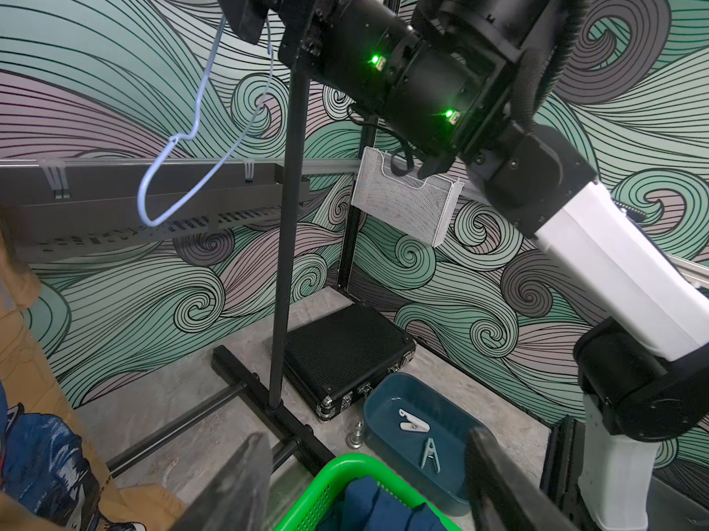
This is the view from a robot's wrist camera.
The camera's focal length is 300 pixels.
[request] does the teal pin at <429, 455> sit further than 24 centimetres away from the lens
[reply] yes
[request] The surface at <21, 75> closer than 22 centimetres to the lens?
[reply] no
[request] Which has more distance from the camera: the white pin at <413, 421> or the surface at <216, 194>?
[reply] the white pin at <413, 421>
[request] What's the range from the camera to the surface at <644, 334>? No need to be exact. Don't use digits.
[reply] twenty-two centimetres
